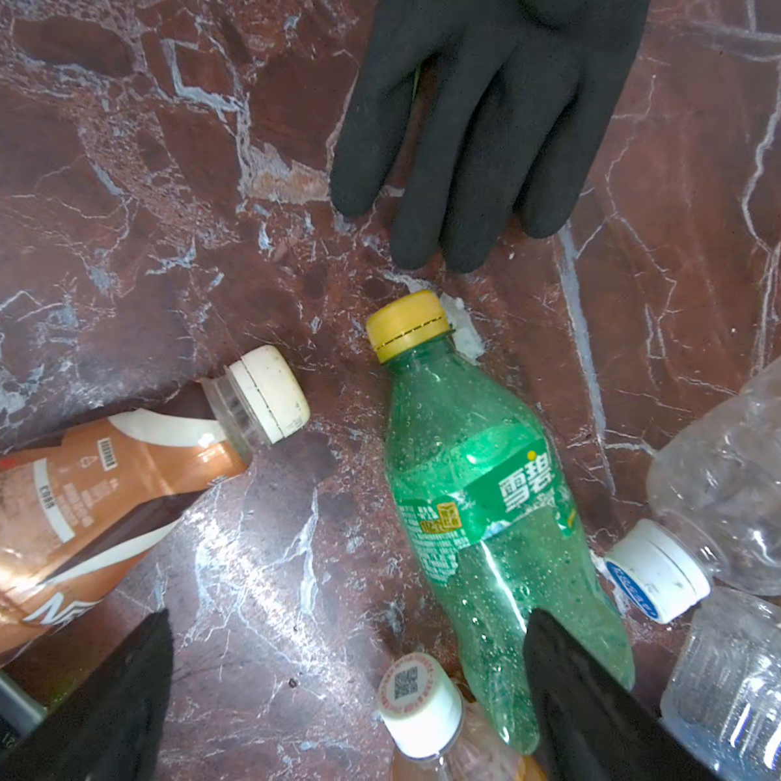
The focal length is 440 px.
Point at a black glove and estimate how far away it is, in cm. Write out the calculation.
Location: (480, 122)
Edge pixels: (355, 84), (595, 155)
Apparent size = sqrt((595 - 355)^2 + (155 - 84)^2) = 250 px
Real size ≈ 9.6 cm
Distance from the camera = focal length * real size / apparent size = 440 * 9.6 / 250 = 16.9 cm
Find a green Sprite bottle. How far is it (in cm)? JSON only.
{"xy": [487, 493], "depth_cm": 14.3}
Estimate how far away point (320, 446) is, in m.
0.189
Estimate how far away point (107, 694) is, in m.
0.071
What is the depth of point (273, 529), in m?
0.191
